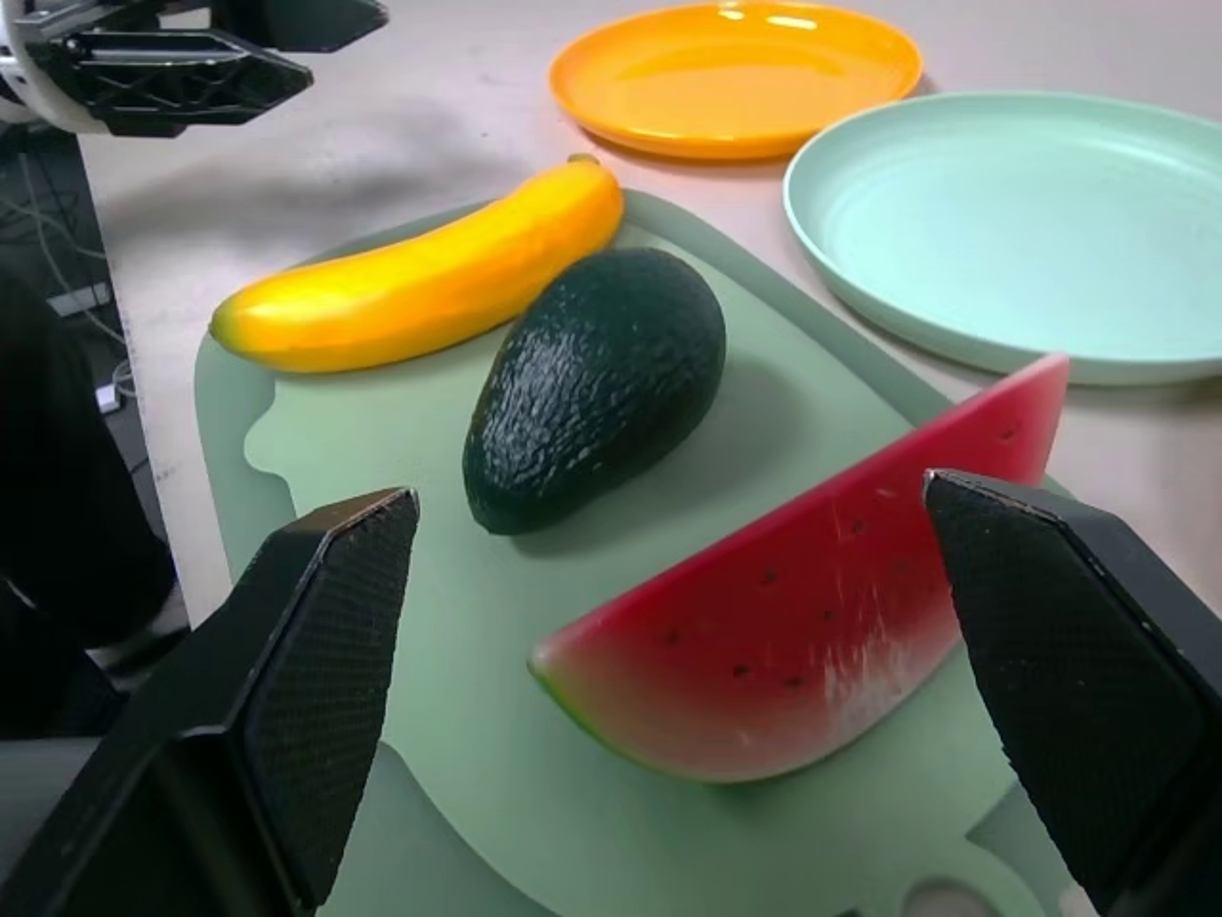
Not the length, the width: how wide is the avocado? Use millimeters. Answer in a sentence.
From the image, the width of the avocado is estimated at 53 mm.

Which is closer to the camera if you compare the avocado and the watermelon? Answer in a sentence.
Comparing how far the avocado and the watermelon are from the camera, the nearer is the watermelon.

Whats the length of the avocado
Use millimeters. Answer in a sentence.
Measured along its longest side, the avocado is about 90 mm.

